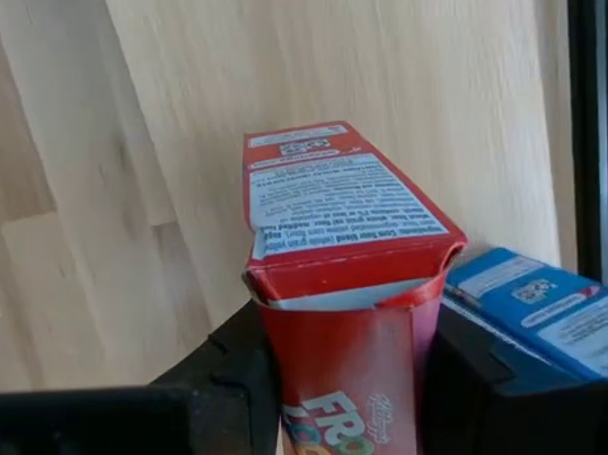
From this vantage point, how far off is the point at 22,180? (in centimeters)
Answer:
approx. 22.1 cm
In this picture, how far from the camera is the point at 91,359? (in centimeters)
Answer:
approx. 24.5 cm
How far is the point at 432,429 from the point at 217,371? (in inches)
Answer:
approx. 1.7 in
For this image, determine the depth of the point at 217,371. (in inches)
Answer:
approx. 2.5 in
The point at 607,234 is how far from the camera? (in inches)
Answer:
approx. 11.6 in
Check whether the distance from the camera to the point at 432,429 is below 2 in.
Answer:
nope
